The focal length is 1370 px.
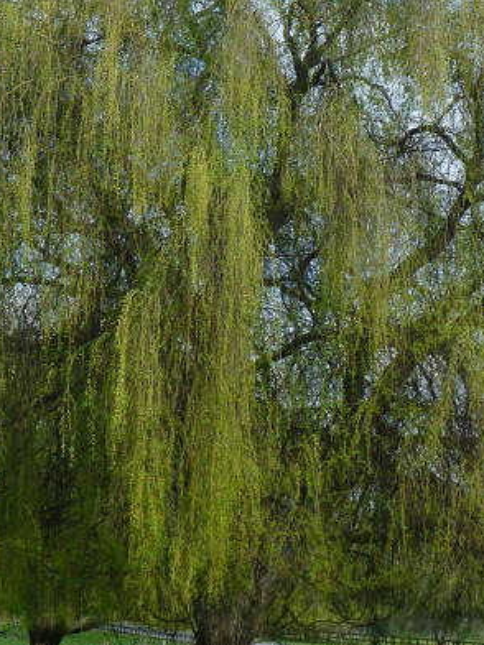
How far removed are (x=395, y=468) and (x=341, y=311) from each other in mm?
1648

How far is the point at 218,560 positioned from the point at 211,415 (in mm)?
1311

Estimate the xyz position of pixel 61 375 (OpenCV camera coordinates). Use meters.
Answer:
(-1.74, 0.51, 13.31)

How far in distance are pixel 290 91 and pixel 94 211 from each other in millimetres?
2342

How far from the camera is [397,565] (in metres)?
13.7

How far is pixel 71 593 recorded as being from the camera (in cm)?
1448

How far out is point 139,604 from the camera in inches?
543

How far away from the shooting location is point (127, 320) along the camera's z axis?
40.1ft

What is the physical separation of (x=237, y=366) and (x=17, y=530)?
116 inches

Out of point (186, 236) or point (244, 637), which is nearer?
point (186, 236)

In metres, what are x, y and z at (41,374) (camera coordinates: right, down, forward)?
(-1.91, 0.49, 13.22)

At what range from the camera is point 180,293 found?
494 inches

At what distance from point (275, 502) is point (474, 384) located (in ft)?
7.36

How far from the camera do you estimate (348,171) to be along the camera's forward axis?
499 inches

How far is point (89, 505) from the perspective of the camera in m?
13.0

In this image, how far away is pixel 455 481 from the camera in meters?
13.1

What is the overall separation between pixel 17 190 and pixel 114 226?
112 cm

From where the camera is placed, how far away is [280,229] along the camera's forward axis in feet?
44.8

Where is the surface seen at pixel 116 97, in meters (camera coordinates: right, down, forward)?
(-1.17, -2.09, 12.63)

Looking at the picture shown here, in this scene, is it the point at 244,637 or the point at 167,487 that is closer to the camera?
the point at 167,487
